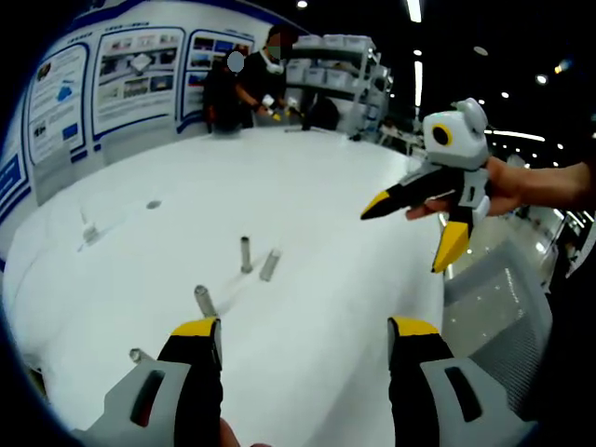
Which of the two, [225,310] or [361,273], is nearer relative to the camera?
[225,310]

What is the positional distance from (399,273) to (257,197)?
331 millimetres

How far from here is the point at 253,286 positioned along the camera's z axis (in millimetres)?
250

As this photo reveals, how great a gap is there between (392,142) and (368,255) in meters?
5.521

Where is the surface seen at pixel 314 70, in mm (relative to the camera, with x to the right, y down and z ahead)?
(167, -2030, 1947)

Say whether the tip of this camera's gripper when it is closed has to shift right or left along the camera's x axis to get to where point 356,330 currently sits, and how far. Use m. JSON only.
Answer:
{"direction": "right", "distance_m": 0.065}

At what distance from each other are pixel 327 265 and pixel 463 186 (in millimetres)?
222

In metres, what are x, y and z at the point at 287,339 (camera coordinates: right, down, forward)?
(-0.016, 0.125, 0.198)

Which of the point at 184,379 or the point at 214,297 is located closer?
the point at 184,379

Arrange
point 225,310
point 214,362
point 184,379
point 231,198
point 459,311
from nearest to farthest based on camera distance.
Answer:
point 184,379, point 214,362, point 225,310, point 459,311, point 231,198

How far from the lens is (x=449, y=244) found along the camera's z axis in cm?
11.8

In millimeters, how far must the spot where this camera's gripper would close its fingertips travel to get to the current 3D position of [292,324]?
114

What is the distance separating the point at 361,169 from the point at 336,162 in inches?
4.19

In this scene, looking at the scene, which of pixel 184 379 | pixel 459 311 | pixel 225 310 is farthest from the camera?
pixel 459 311

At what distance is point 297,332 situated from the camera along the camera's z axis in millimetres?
206

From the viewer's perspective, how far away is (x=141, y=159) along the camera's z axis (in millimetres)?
585

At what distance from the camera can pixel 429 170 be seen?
20.3 centimetres

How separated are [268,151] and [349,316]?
70.9 cm

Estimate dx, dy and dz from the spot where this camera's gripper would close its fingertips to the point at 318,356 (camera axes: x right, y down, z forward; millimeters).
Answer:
(16, 82, 69)

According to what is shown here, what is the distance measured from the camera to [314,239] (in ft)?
1.145

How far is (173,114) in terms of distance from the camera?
1496mm

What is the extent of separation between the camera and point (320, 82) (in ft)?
6.574

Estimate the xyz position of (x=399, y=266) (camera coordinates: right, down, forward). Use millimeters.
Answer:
(178, 70, 322)

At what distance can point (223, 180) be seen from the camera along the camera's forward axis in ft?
1.602

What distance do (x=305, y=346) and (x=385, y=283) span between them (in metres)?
0.164

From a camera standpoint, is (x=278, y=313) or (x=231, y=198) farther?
(x=231, y=198)

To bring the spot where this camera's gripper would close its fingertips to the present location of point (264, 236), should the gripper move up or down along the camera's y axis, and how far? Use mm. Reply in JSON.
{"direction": "up", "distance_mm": 45}
